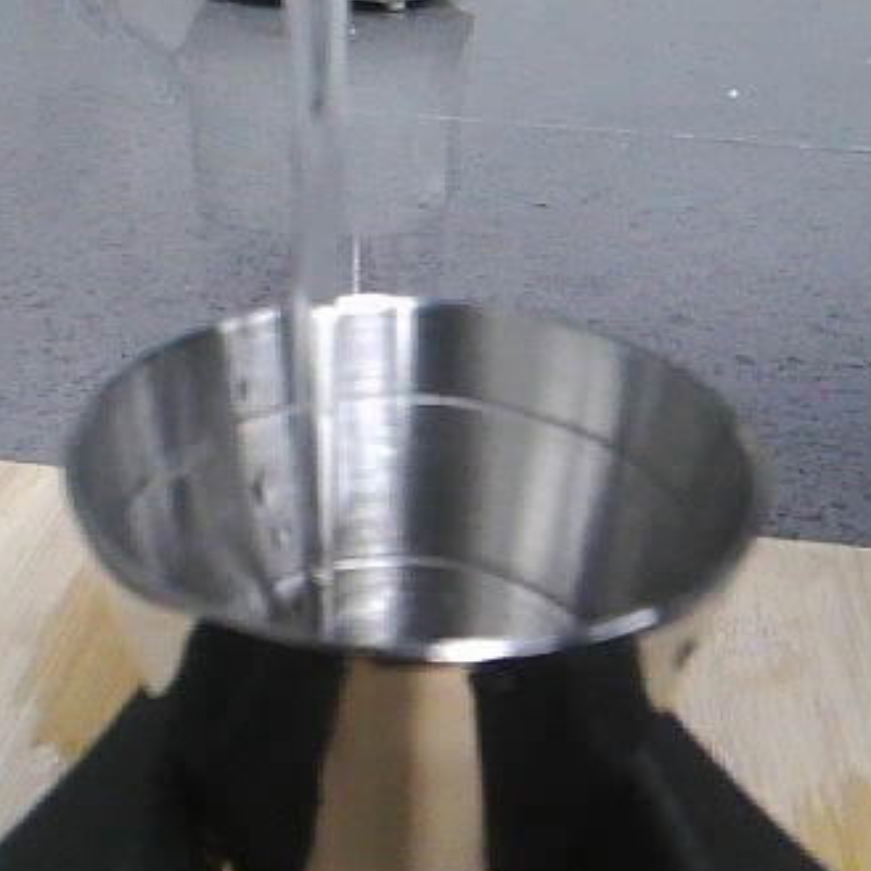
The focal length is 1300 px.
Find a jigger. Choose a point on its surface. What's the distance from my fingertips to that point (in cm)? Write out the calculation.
Where the fingertips would meet: pixel (394, 741), depth ≈ 11.6 cm
Jigger: pixel (406, 729), depth ≈ 7.4 cm
Forward = object depth - fingertip depth = 7.4 - 11.6 = -4.2 cm
Right of the fingertips ≈ 0.1 cm
Down from the fingertips ≈ -1.3 cm
Distance = √(forward² + right² + down²) = √((-4.2)² + 0.1² + (-1.3)²) = 4.4 cm
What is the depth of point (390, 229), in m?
0.57
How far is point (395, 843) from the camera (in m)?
0.08
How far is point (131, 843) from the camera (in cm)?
8.2
